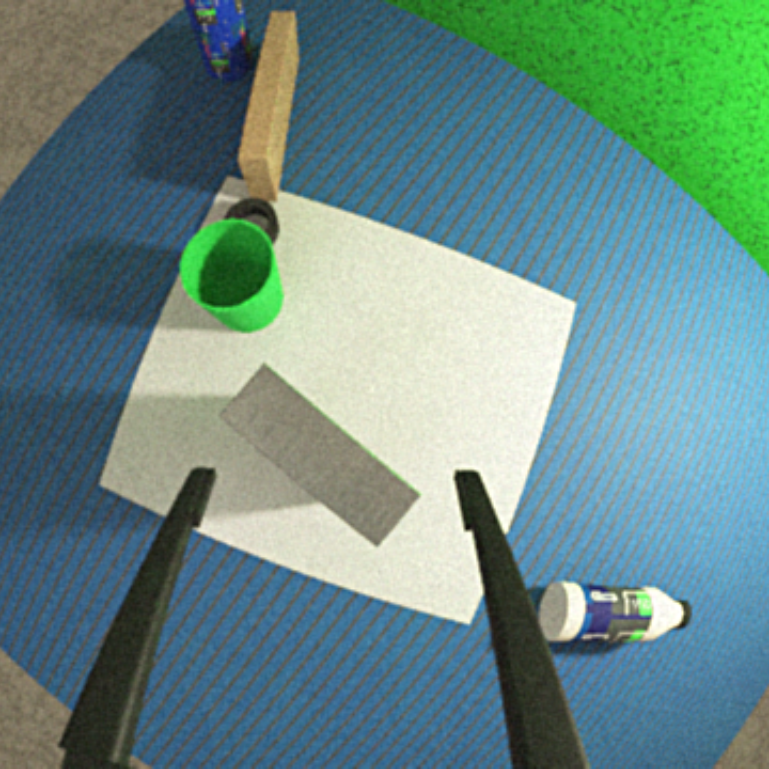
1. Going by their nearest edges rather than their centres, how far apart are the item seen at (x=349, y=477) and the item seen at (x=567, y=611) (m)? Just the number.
0.184
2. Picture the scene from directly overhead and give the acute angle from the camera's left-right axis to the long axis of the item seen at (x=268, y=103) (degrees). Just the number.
87
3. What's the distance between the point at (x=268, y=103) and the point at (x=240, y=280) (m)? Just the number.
0.154
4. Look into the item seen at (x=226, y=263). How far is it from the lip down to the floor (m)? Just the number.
0.078
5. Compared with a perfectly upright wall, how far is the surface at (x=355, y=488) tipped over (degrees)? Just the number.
90
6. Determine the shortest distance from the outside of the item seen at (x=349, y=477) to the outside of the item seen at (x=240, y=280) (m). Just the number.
0.060
